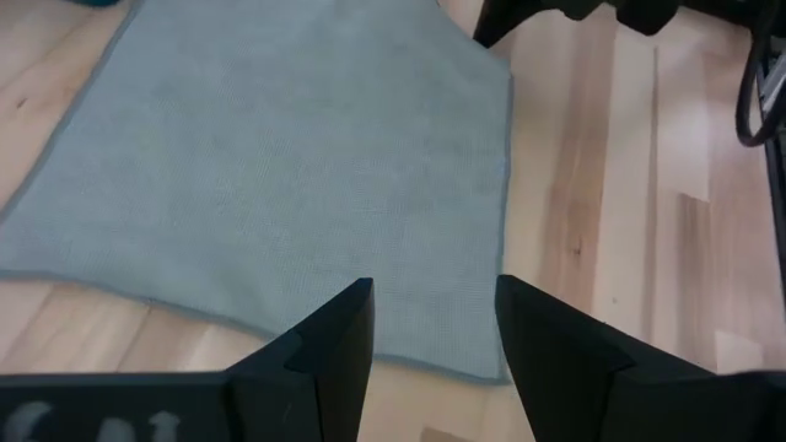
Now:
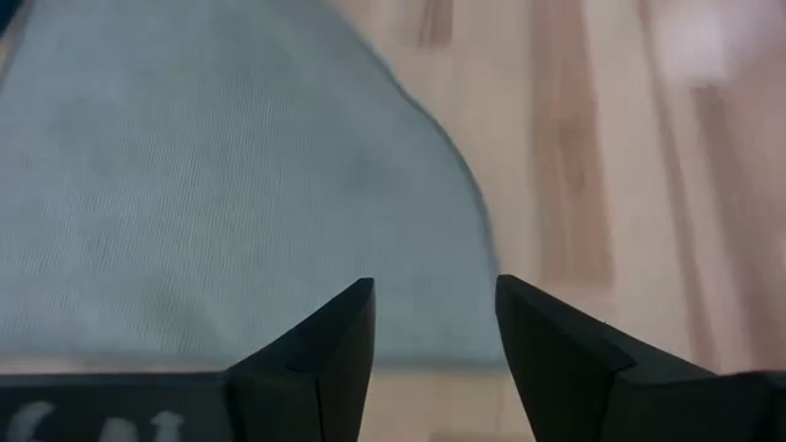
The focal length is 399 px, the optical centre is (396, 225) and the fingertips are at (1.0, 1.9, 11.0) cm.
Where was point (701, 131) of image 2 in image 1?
[678, 231]
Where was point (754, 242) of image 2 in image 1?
[700, 328]
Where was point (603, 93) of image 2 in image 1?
[610, 184]
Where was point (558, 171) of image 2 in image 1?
[562, 237]
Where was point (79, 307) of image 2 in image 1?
[155, 258]
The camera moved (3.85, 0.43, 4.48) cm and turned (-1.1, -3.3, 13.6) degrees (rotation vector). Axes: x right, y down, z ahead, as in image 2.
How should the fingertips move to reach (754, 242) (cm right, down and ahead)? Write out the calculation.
Match in image 1: (700, 328)
Lens distortion: small
Corrected for the turn = (700, 328) rotated by (1.1, 3.3, -13.6) degrees = (753, 244)
Shift in y = 244 − 242 = 2 px, too small to triangulate
Estimated depth ≈ 20.6 cm
Right of the camera ≈ 18.7 cm
Down from the camera ≈ 0.9 cm
Offset = (right, down, depth) − fingertips = (18.7, 0.9, 20.6) − (1.0, 1.9, 11.0) = (17.7, -1.0, 9.6) cm
If I closed now, would that point be between the fingertips? no
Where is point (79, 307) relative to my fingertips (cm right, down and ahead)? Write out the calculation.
Match in image 1: (155, 258)
Lens distortion: small
Corrected for the turn = (155, 258) rotated by (1.1, 3.3, -13.6) degrees = (199, 301)
Shift in x = 199 − 79 = 120 px
Pixels from centre = 199 − 396 = -197 px
Depth = (focal length × move right − pixels from centre × move ahead) ÷ shift = (399 × 3.85 − (-197) × 4.48) ÷ 120 = (1536.15 − (-882.56)) ÷ 120 = 2418.71 ÷ 120 = 20.2 cm
Right of the camera ≈ -16.3 cm
Down from the camera ≈ 4.2 cm
Offset = (right, down, depth) − fingertips = (-16.3, 4.2, 20.2) − (1.0, 1.9, 11.0) = (-17.3, 2.3, 9.2) cm
If I closed now, would that point be between the fingertips? no
